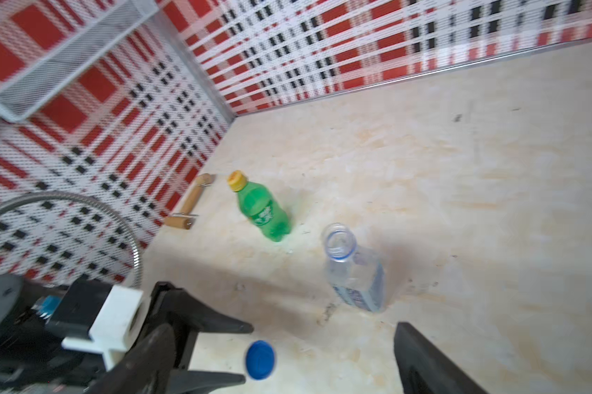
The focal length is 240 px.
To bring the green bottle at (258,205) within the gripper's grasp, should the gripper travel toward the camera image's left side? yes
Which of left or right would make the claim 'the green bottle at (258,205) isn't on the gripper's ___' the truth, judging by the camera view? right
